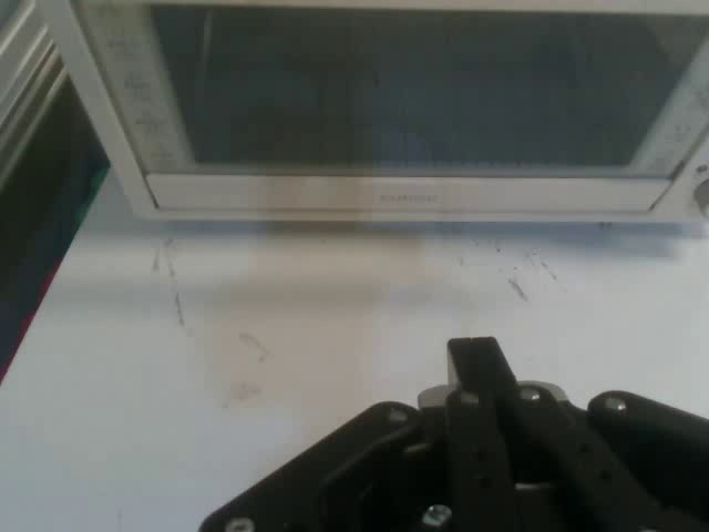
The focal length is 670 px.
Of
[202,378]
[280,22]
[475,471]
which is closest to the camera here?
[475,471]

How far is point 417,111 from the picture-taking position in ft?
1.524

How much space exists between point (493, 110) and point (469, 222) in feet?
0.450

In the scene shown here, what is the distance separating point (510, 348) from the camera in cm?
51.8

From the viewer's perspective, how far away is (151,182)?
1.662 feet

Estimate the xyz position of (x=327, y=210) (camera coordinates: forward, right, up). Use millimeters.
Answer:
(544, -23, 45)

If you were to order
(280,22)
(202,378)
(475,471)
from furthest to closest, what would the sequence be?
1. (202,378)
2. (280,22)
3. (475,471)

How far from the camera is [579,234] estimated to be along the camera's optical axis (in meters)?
0.580

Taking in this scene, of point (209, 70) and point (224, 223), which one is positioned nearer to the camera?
point (209, 70)

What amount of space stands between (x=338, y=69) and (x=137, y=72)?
12.5 cm

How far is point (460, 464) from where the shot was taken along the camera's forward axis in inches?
4.33

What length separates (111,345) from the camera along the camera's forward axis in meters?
0.513

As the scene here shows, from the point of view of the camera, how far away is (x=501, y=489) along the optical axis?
103mm

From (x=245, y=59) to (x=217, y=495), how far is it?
28.8cm

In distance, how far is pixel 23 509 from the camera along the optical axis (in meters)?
0.447

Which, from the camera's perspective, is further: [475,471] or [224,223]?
[224,223]

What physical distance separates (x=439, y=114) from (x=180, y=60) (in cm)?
17.6

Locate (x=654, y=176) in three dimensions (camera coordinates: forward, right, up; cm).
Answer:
(51.8, 22.9, 6.8)

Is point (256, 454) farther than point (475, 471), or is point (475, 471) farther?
point (256, 454)

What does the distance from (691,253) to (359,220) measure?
0.284m

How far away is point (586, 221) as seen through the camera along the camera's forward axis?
1.842 ft

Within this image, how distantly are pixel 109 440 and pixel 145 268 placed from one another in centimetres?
14.3

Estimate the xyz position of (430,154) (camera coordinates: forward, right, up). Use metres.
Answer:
(0.499, 0.056, 0.083)
